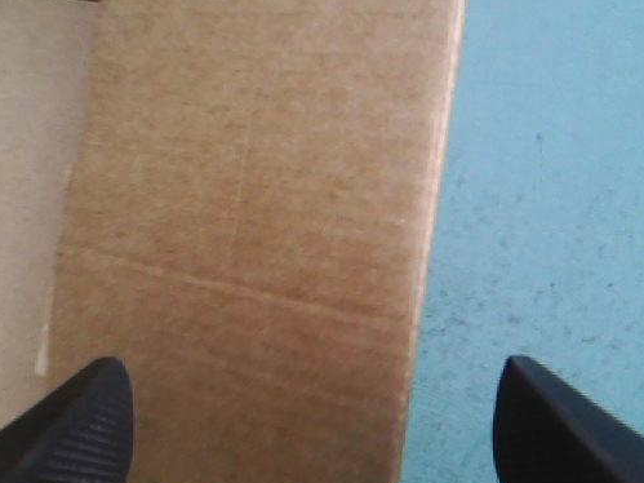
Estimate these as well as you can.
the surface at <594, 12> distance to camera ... 9.9 inches
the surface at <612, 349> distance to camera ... 9.8 inches
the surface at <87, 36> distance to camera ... 9.1 inches
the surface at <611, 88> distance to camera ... 9.9 inches
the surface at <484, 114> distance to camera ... 9.7 inches
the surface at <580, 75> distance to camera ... 9.8 inches
